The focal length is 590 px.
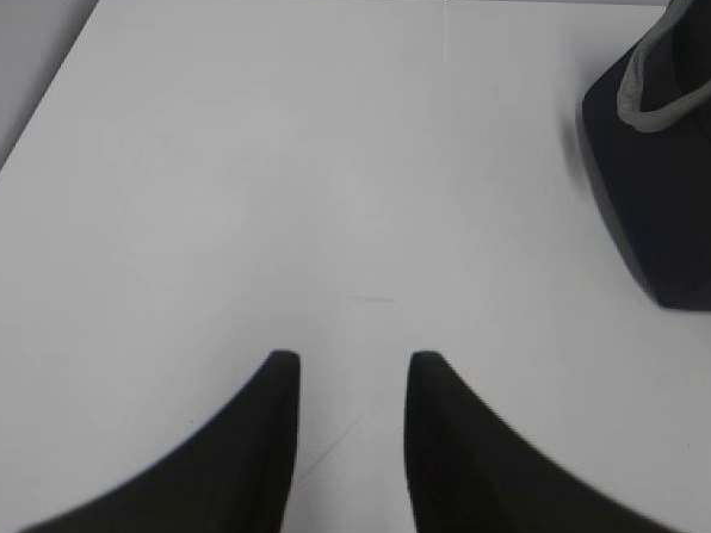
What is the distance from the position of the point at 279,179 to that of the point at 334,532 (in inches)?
11.39

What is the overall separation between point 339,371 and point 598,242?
9.00 inches

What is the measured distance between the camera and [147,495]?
66 mm

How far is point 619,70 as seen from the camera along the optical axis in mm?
492

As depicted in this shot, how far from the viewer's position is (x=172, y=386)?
1.272ft

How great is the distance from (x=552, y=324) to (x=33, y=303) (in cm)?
37.3

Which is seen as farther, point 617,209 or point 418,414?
point 617,209

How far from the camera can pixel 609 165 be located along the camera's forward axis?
1.580 feet

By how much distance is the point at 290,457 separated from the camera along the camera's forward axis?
110 mm

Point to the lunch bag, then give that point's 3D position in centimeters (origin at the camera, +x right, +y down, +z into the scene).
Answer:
(669, 187), at (22.0, -5.5, 41.8)

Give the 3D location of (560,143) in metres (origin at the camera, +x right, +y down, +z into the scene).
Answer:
(0.185, -0.111, 0.535)

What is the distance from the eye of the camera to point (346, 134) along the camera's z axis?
1.787ft

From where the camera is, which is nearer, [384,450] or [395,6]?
[384,450]

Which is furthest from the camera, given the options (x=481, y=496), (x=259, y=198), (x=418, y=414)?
(x=259, y=198)

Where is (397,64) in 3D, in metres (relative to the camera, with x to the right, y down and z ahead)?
(0.044, -0.212, 0.614)

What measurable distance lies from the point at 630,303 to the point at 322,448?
0.241 metres

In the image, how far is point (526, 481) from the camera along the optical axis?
0.074m

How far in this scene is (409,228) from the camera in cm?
47.2
